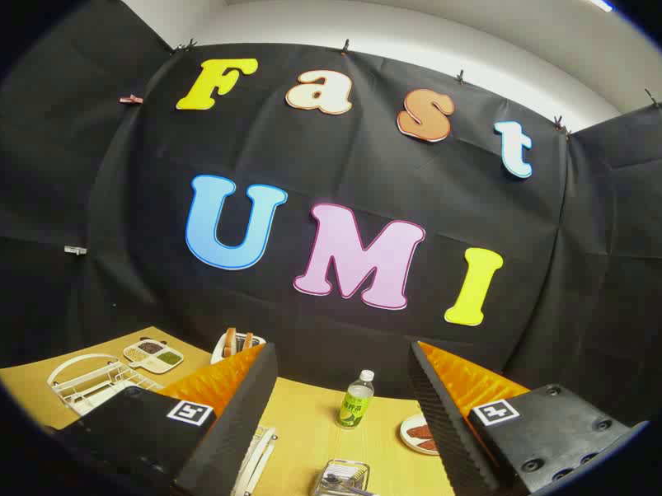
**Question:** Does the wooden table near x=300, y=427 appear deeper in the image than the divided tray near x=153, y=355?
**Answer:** No

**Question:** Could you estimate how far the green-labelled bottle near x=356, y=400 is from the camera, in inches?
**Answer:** Approximately 19.3 inches

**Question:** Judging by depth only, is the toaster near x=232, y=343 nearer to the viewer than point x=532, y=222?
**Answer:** Yes

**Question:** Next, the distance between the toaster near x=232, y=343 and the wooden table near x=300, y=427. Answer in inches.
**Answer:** Approximately 10.8 inches

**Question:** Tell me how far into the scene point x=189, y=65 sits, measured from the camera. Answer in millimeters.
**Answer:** Approximately 847 millimeters

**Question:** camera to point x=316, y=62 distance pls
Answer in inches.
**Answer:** Approximately 33.1 inches

